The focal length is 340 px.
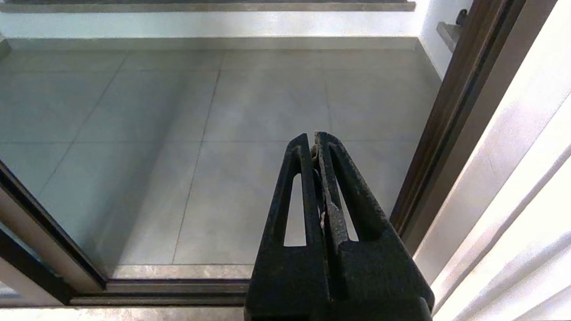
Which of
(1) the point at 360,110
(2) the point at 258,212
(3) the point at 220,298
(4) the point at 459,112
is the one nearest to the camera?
(4) the point at 459,112

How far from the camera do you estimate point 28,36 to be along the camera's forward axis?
6.669 feet

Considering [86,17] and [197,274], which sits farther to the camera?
[86,17]

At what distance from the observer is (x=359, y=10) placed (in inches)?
74.96

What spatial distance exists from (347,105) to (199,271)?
41.42 inches

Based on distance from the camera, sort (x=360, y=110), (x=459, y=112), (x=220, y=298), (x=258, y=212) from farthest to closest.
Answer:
1. (x=360, y=110)
2. (x=258, y=212)
3. (x=220, y=298)
4. (x=459, y=112)

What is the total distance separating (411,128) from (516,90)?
118.3 centimetres

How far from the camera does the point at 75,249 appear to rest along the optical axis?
37.47 inches

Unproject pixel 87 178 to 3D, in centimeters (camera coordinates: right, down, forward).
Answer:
(-82.2, 7.5, 138.5)

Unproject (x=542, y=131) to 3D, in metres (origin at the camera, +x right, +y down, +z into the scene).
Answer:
(0.303, -0.034, 0.390)

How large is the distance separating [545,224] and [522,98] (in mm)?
175

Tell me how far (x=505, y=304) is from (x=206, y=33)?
1.97 metres

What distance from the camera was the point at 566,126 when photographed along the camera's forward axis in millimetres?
376

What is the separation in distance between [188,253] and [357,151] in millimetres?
807

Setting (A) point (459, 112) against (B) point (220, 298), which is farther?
(B) point (220, 298)

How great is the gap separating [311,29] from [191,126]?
0.96 m

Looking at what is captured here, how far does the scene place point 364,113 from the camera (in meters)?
1.65

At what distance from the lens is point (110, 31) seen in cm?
200.5

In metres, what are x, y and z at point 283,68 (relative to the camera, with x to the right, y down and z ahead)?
(-0.012, -0.524, 1.902)

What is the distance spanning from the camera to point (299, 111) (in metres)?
1.66

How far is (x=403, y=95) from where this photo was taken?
68.35 inches

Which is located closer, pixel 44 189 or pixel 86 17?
pixel 44 189

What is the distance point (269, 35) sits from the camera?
2.03m
